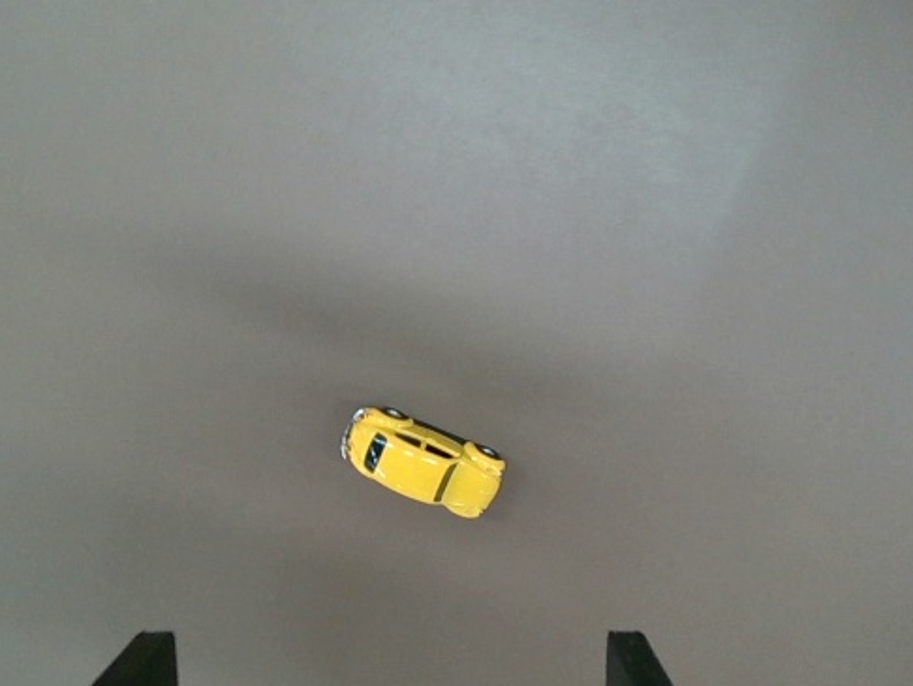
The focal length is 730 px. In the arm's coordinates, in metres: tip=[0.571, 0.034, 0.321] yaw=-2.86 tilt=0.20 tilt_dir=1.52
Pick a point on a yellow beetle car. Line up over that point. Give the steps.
Yellow beetle car: at (427, 465)
Where the gripper would land: (456, 329)
Offset right in the image ~ -0.018 m
Offset up in the image ~ -0.079 m
Image right, in the arm's axes = (cos(yaw), sin(yaw)) = (cos(-2.86), sin(-2.86)) = (-0.961, -0.278)
Image up, in the arm's axes = (-sin(yaw), cos(yaw)) = (0.278, -0.961)
Move = offset right * image right + offset up * image up = -0.018 * (-0.961, -0.278) + (-0.079) * (0.278, -0.961) = (-0.005, 0.081) m
Goal = tip + move = (0.571, 0.034) + (-0.005, 0.081) = (0.566, 0.115) m
Distance to move = sqrt((-0.005)**2 + 0.081**2) = 0.081 m
Lined up before the move (within 0.02 m)? 0.081 >= 0.02, so no
